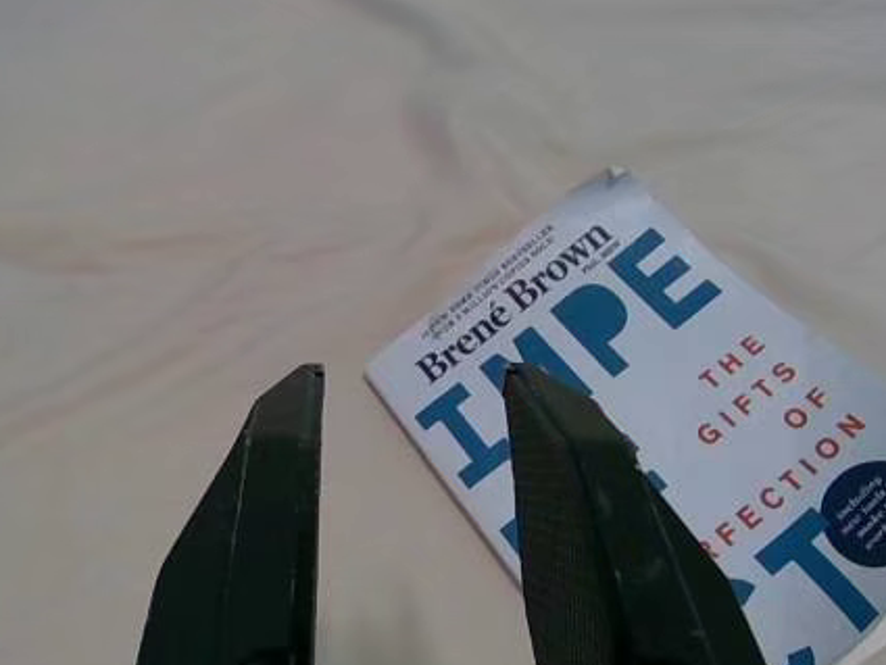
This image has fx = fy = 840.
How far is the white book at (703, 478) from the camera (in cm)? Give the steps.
Actual size ≈ 18.8 cm
Endpoints: (463, 291), (881, 617)
Size in pixels = √((881 - 463)² + (617 - 291)²) = 530 px
Distance = focal length × actual size / size in pixels = 840 × 18.8 / 530 = 29.8 cm
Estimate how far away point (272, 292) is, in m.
0.42
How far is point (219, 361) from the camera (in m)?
0.40
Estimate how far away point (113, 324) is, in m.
0.43
